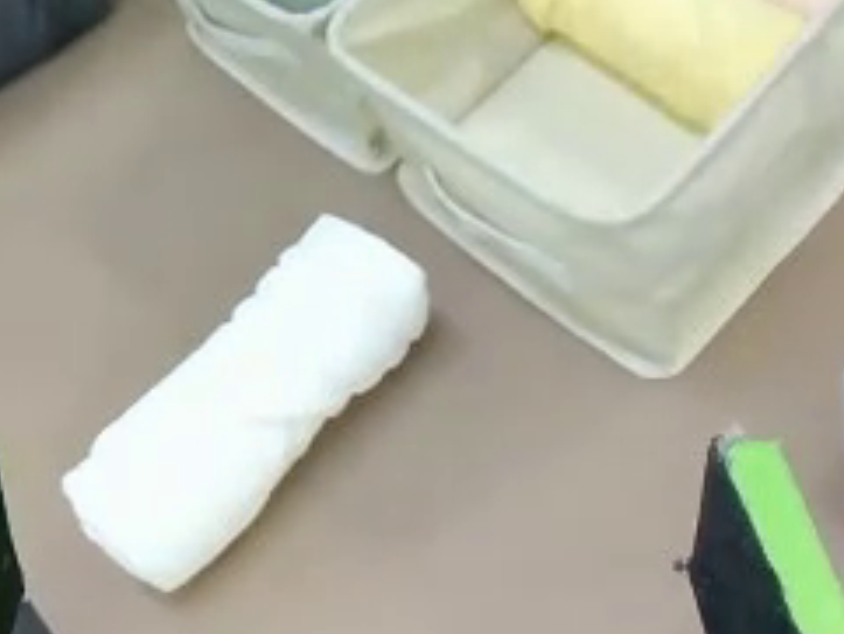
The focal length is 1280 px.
- Would the gripper, opening to 3 cm, be too small for the white roll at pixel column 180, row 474?
(A) Yes
(B) No
- A
- Which way, right or left, should the white roll be shifted to be centred horizontally in the image?
(A) left
(B) right
- B
